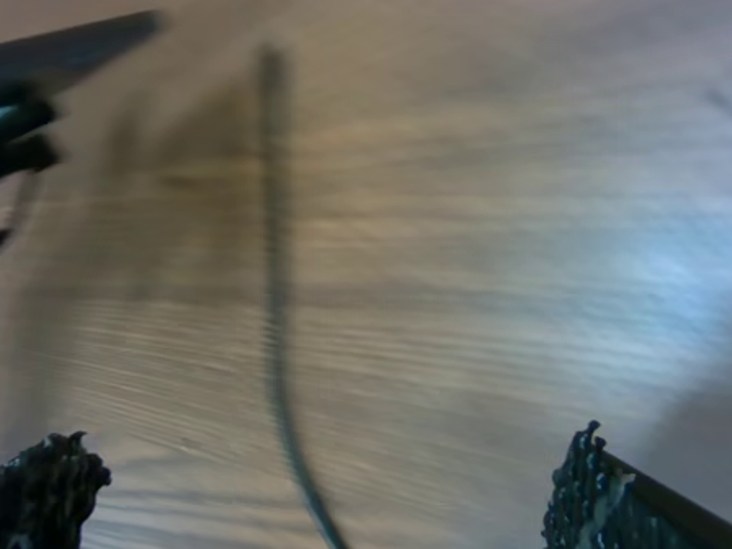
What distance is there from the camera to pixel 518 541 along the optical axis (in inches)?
7.21

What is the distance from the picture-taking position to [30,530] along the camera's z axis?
7.3 centimetres

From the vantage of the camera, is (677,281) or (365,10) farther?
(365,10)

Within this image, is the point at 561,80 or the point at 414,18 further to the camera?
the point at 414,18

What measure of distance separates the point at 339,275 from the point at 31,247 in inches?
11.81

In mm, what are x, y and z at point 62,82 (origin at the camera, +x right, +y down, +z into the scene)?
(-124, -78, 207)

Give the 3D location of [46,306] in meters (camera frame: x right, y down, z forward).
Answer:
(-0.237, 0.024, 0.376)

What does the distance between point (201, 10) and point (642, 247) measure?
0.886 ft

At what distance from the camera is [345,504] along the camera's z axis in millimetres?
221

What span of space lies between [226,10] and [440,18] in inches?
5.48

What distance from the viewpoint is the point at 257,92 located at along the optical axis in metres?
0.273

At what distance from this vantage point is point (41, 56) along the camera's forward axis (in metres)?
0.187

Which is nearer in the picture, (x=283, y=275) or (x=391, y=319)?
(x=391, y=319)

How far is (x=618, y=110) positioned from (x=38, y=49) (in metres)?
0.206

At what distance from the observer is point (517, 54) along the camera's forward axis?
19.9 centimetres

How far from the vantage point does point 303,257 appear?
0.246 meters

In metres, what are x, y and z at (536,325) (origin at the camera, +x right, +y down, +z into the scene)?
(0.058, 0.018, 0.187)

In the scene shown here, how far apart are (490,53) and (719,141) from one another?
0.084 meters

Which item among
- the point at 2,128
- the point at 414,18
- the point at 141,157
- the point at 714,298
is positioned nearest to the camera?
the point at 714,298

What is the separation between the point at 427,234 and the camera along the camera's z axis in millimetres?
212

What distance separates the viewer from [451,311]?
0.204 m

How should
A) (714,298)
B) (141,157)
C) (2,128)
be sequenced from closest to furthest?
(714,298) → (2,128) → (141,157)

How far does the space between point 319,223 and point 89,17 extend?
0.941 feet
